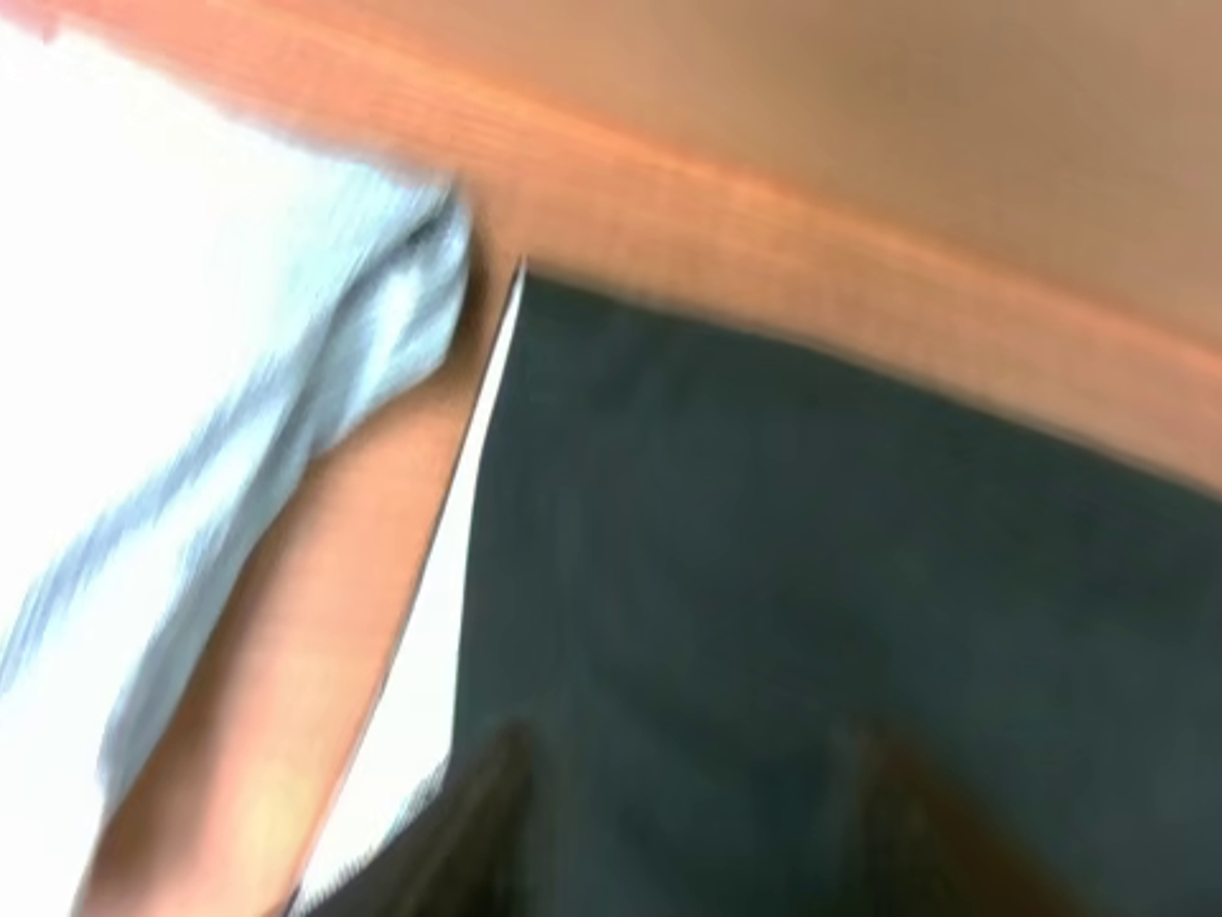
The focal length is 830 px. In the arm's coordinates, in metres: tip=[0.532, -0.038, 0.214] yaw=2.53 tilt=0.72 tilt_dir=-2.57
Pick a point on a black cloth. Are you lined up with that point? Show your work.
Black cloth: pixel (793, 556)
Spot straight below the gripper: (493, 666)
Offset right in the picture ≈ 0.124 m
Offset up in the picture ≈ 0.046 m
Picture right, in the arm's axes = (cos(yaw), sin(yaw)) = (cos(2.53), sin(2.53)) = (-0.819, 0.574)
Picture up, in the arm's axes = (-sin(yaw), cos(yaw)) = (-0.574, -0.819)
Move = offset right × picture right + offset up × picture up = 0.124 × (-0.819, 0.574) + 0.046 × (-0.574, -0.819) = (-0.128, 0.034) m
New position = tip + move = (0.532, -0.038) + (-0.128, 0.034) = (0.404, -0.004) m
Length of the move = √((-0.128)² + 0.034²) = 0.132 m
Lined up (within 0.02 m)? 0.132 ≥ 0.02, so no
